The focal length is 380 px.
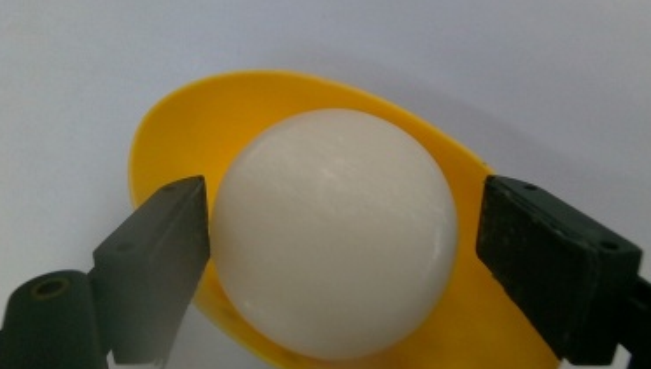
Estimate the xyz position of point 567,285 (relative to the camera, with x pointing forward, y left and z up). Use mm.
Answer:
(68, -42, -18)

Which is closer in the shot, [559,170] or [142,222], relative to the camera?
[142,222]

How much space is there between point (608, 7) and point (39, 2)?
281mm

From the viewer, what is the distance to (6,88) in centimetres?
19.1

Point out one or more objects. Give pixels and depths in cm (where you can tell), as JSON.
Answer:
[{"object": "white ball", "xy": [335, 231]}, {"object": "yellow bowl", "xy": [175, 123], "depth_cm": 11.2}]

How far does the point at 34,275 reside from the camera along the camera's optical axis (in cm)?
16.9

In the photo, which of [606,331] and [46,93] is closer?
[606,331]

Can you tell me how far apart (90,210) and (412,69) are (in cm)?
16.0

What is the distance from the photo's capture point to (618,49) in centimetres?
15.8

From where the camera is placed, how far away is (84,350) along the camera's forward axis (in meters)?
0.049

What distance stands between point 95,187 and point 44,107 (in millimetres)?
55

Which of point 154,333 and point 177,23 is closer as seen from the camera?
point 154,333

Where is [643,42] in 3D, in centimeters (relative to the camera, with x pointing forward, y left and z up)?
(15.7, -12.8, 5.7)

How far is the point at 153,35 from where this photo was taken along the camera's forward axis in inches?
7.33

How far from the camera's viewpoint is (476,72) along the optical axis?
0.535 ft

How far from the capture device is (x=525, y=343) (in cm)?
8.5

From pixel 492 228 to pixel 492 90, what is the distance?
0.305 feet

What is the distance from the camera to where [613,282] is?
64 millimetres
